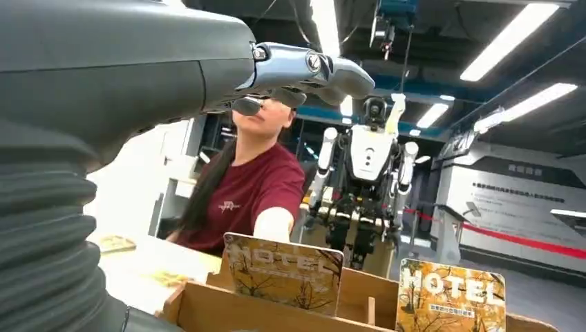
Depth reading at the spot at (371, 144), in cm? A rough figure will do. Say it as you would aloud.
Answer: One hundred ninety-nine centimetres.
